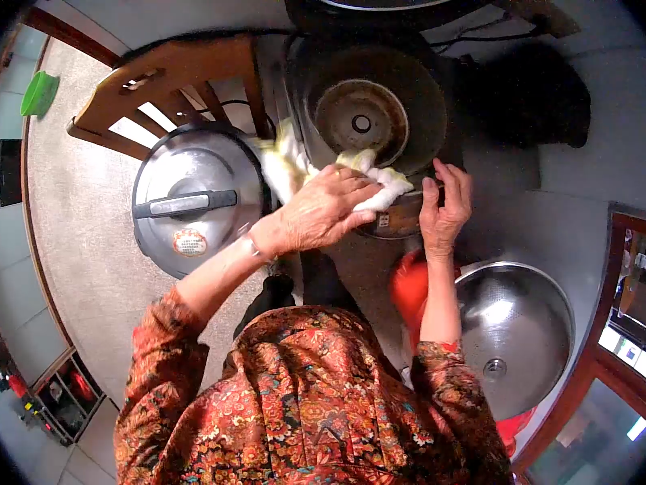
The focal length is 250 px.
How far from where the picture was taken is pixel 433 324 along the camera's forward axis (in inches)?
13.87

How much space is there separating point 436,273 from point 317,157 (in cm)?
24.1

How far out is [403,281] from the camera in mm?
1156

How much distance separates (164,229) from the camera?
1.579ft

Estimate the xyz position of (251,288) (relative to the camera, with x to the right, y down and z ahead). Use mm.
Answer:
(-392, 252, 1305)

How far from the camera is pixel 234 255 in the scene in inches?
11.07

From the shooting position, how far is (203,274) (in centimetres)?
27.4

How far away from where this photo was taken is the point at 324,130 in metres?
0.440

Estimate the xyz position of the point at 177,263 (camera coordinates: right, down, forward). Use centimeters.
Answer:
(-34.0, 4.8, 51.1)

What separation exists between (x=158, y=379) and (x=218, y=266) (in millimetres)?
150

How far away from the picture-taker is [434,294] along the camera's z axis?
1.151 feet

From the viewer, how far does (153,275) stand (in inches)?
49.17

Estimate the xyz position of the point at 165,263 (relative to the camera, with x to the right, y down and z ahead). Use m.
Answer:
(-0.382, 0.049, 0.514)

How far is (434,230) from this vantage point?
31.6 cm
